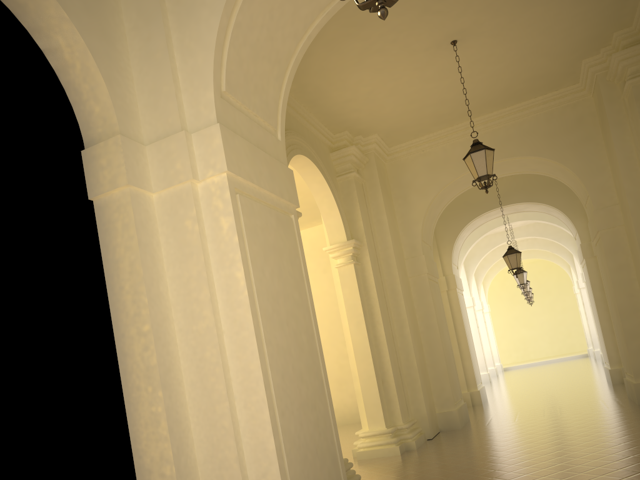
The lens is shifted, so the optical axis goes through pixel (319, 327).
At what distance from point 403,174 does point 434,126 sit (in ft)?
4.17

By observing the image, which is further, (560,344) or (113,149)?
(560,344)

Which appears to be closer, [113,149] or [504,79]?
[113,149]

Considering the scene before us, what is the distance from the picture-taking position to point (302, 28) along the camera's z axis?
5638 millimetres

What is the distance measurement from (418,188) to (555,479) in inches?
309

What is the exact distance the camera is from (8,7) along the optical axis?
4.26 metres

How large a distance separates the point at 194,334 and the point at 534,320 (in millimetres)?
35333

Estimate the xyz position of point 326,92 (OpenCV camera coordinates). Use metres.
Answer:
(0.12, -4.13, 9.64)

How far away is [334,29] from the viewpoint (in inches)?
311

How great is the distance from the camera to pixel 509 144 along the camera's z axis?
11.8 m

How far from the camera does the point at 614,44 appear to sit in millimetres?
9702

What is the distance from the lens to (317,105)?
10.0m

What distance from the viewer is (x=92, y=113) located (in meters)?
4.64

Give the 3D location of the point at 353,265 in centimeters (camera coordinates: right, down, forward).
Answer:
(67, -123, 1094)

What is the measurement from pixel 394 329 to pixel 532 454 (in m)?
4.30

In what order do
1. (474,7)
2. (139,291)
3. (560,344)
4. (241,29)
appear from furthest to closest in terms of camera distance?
(560,344), (474,7), (241,29), (139,291)

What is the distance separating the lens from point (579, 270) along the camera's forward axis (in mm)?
27002

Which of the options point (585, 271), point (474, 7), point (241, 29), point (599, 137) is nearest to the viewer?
point (241, 29)

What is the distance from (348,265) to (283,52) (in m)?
5.67

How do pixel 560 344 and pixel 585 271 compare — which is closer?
pixel 585 271

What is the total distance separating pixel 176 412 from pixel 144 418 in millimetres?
255

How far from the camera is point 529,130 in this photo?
460 inches

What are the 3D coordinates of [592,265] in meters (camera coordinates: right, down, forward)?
(7.60, -1.73, 15.25)
